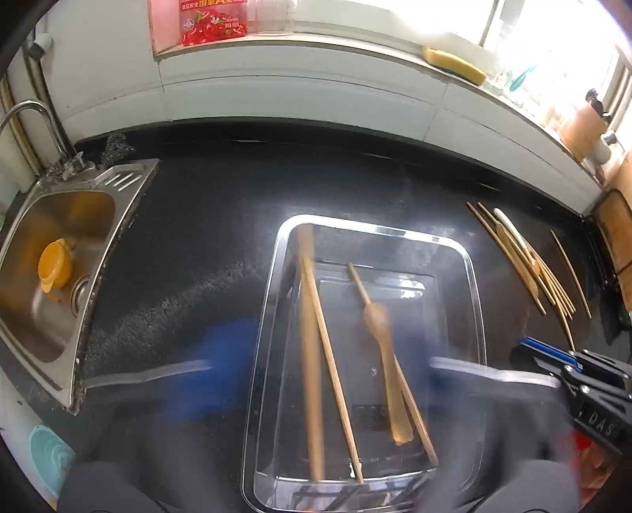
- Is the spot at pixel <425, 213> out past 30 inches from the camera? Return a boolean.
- False
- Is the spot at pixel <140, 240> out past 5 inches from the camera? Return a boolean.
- True
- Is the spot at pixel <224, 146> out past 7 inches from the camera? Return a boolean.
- True
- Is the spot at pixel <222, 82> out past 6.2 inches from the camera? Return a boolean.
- True
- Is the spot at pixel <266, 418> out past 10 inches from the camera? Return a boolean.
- False
